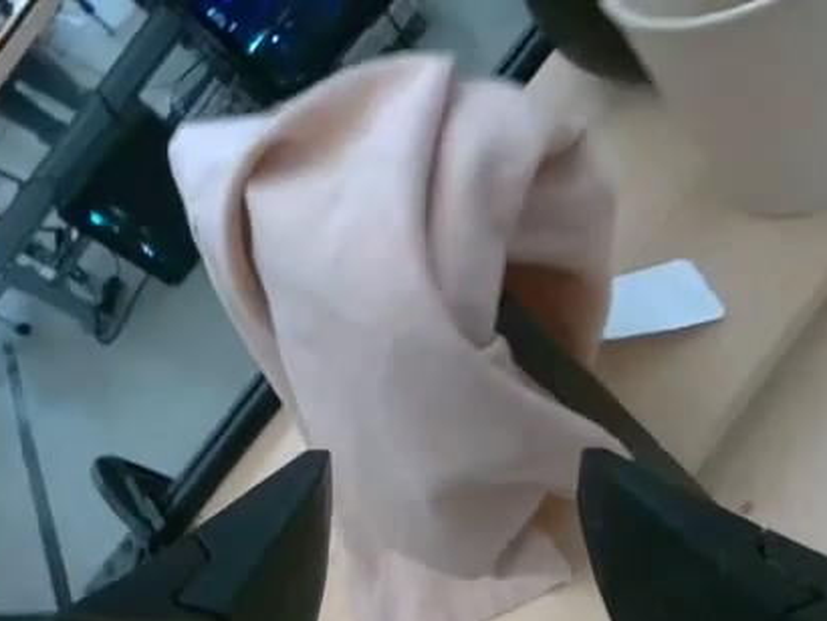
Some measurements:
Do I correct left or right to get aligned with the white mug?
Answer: Going by the photo, right.
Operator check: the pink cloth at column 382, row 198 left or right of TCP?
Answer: Left, as far as I can tell.
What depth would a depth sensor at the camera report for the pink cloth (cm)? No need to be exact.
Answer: Roughly 13 cm from the viewpoint.
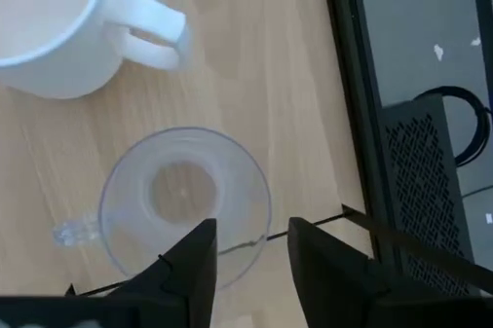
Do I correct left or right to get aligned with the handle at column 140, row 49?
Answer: Going by the photo, left.
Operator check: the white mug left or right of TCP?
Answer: Left, as far as I can tell.
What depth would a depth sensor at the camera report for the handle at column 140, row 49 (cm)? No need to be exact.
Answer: Roughly 17 cm from the viewpoint.
